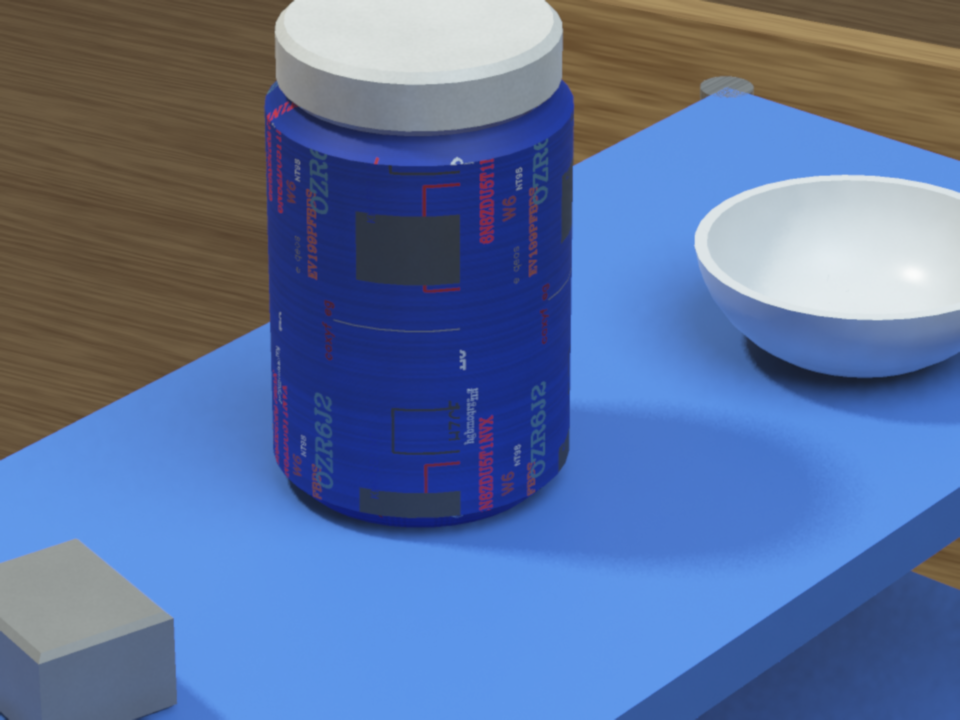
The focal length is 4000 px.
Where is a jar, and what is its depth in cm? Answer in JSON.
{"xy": [420, 255], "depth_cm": 87.2}
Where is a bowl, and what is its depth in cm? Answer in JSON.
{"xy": [839, 270], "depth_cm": 101.2}
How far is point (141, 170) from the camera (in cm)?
392.8
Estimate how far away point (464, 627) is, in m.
0.871
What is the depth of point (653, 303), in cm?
101.1
